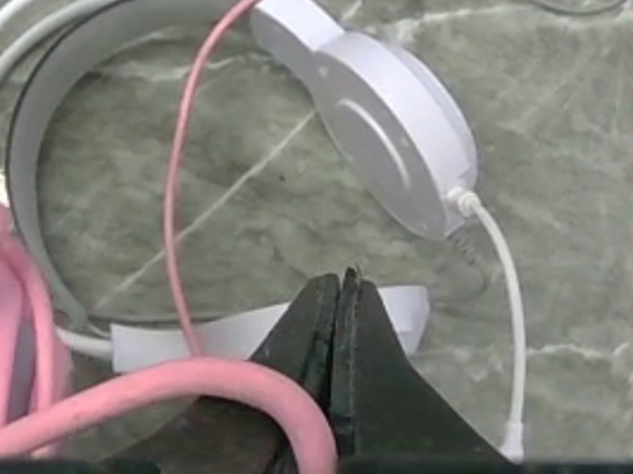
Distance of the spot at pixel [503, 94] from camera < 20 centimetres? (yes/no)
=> no
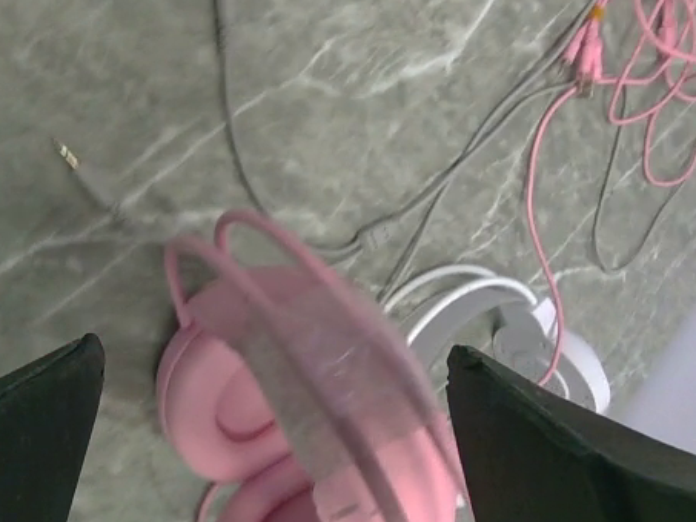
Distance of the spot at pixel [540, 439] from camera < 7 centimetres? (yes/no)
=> no
